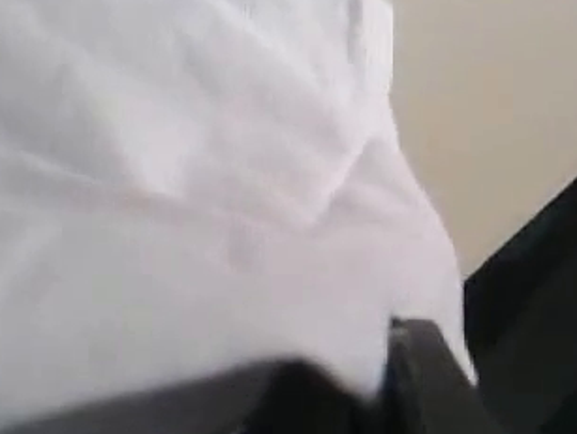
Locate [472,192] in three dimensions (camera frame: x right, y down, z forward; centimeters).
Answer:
(7.7, -1.0, 38.0)

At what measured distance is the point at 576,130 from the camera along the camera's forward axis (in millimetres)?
448

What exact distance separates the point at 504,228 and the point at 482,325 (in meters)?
0.046

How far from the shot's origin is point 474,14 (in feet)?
1.131

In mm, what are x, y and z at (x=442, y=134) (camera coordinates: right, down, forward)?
(59, -32, 350)

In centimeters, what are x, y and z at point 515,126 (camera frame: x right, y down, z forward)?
(9.9, -3.9, 39.6)

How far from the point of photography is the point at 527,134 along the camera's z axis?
1.332 ft

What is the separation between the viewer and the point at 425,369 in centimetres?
10.0

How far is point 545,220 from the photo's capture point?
1.472 feet

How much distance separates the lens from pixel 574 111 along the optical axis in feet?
1.445

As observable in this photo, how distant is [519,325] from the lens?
45.4cm

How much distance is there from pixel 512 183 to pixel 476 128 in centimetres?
4.9

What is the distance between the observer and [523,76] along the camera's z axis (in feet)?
1.280

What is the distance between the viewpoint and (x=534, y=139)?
0.414 meters
